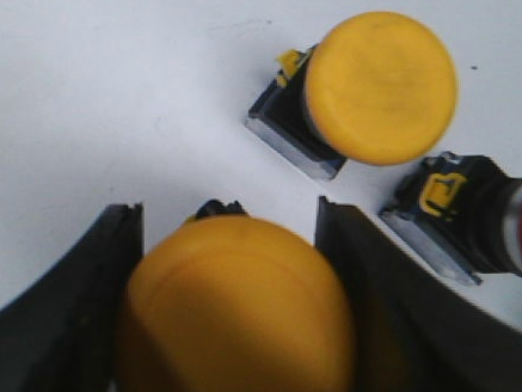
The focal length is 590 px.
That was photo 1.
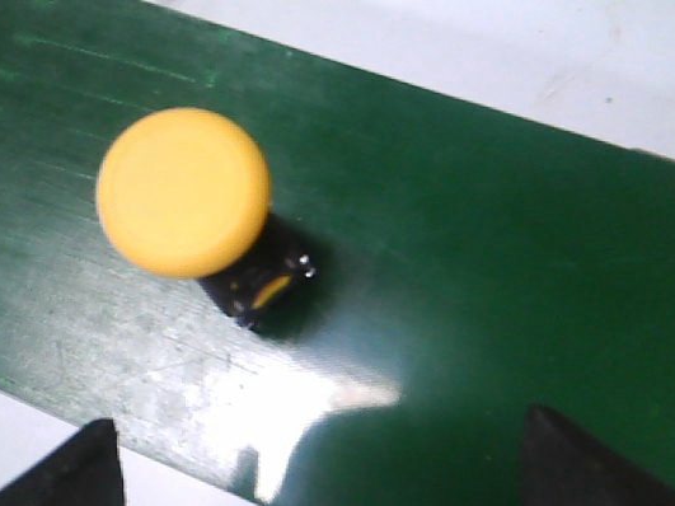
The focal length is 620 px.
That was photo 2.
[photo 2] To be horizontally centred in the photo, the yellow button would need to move right.
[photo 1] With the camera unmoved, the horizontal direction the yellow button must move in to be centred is left.
